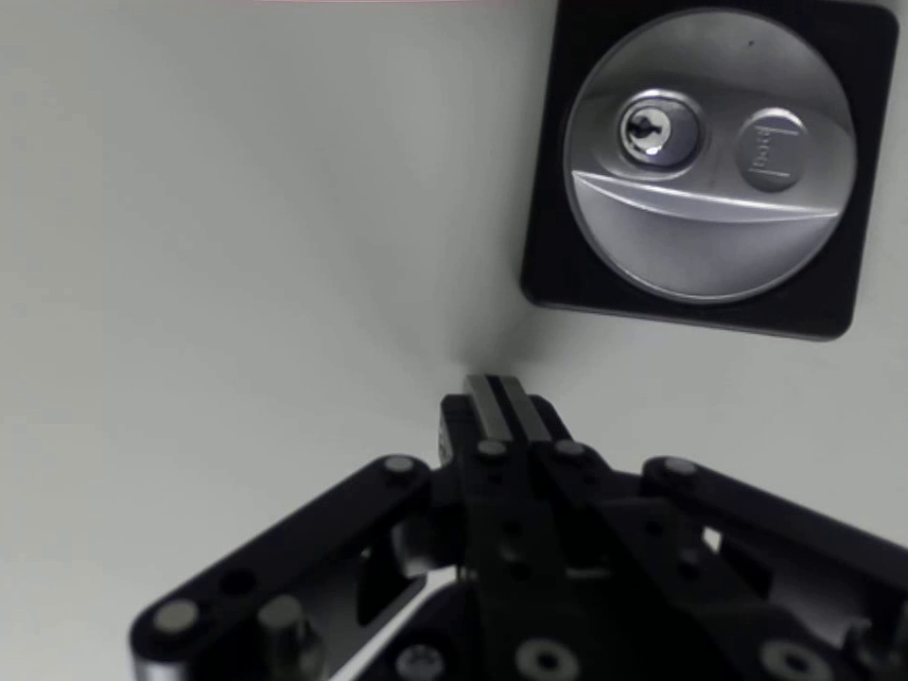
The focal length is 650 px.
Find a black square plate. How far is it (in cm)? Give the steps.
Pixel: (805, 316)
Edges: (541, 135), (875, 177)
Span in the image = √((875 - 541)² + (177 - 135)²) = 337 px
Physical span ≈ 8.8 cm
Depth = focal length × physical span / span in the image = 650 × 8.8 / 337 = 17.0 cm
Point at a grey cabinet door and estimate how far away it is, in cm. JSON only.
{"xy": [148, 283], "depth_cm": 18.1}
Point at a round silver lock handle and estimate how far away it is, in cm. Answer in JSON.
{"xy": [701, 259], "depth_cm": 17.2}
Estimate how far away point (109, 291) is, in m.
0.181
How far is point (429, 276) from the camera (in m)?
0.180
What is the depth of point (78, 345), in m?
0.184
